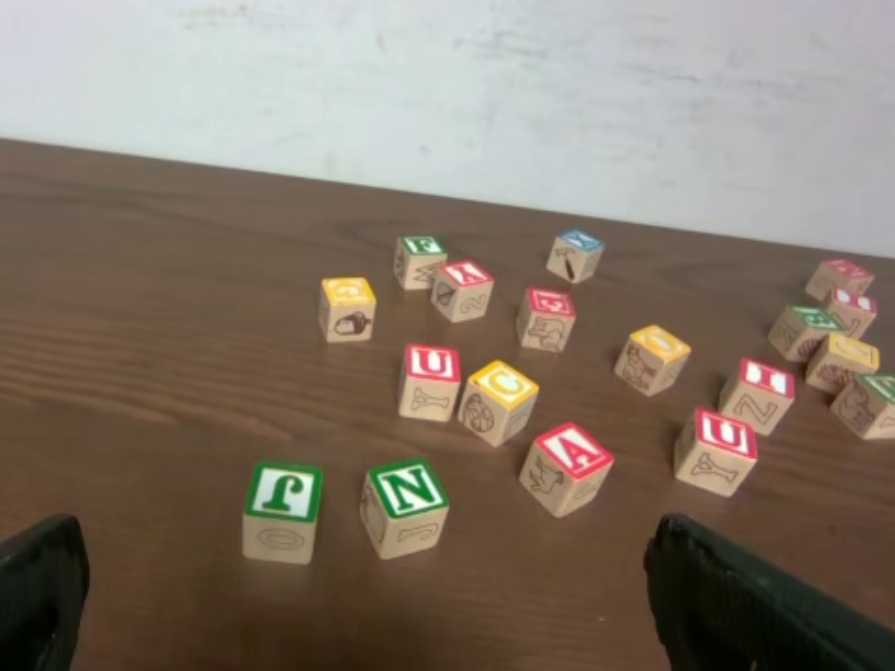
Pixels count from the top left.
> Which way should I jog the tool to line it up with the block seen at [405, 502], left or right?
Right
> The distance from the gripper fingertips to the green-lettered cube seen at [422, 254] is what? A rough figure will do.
~36cm
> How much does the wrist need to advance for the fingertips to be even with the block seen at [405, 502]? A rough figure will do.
~13cm
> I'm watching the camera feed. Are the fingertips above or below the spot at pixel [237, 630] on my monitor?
Above
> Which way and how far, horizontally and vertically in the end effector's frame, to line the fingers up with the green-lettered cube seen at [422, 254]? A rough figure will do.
Right by 4cm; down by 7cm
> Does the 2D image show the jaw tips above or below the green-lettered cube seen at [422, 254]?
Below
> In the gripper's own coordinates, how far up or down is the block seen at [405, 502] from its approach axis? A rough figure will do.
Down by 11cm
